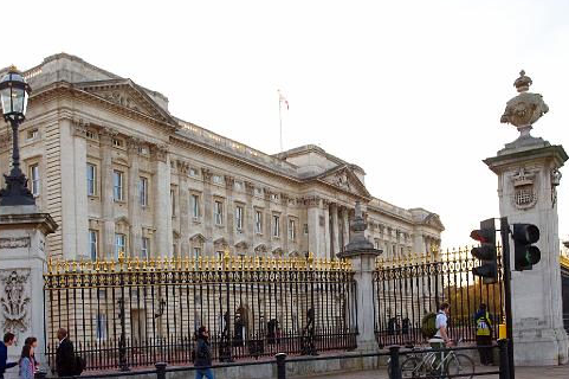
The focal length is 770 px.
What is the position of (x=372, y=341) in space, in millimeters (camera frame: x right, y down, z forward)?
(2237, 3885, 19554)

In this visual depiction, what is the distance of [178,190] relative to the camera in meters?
60.9

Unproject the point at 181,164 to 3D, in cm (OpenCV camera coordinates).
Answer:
(-809, -199, 6154)

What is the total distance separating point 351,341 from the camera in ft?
64.7

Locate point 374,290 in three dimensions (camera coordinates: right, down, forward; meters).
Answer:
(2.35, 2.64, 20.02)

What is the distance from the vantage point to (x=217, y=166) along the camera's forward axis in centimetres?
6610

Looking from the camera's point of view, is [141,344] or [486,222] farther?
[141,344]

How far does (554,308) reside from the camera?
1713cm

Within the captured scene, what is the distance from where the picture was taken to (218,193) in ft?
217

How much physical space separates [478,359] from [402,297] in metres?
3.15

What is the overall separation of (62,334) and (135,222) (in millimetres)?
39476

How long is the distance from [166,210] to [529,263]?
4575 cm

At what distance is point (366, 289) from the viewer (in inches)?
776

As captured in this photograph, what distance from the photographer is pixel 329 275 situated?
19810 millimetres

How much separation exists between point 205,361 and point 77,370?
244cm

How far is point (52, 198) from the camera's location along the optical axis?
1886 inches

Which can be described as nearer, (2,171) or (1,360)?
(1,360)

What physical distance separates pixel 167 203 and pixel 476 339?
4150 centimetres

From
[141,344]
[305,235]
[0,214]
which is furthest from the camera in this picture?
[305,235]

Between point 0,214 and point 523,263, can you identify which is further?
point 0,214

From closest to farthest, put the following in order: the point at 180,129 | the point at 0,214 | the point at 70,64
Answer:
the point at 0,214
the point at 70,64
the point at 180,129

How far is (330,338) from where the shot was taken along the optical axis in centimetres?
1968

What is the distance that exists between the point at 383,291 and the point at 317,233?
58.7m
